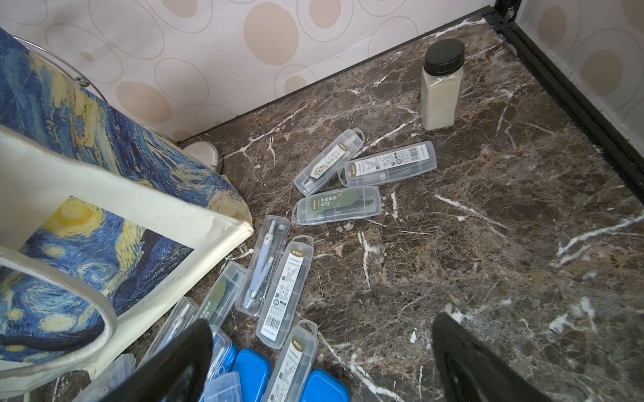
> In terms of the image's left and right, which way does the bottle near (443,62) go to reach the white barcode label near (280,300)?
left
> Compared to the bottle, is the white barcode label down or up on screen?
down
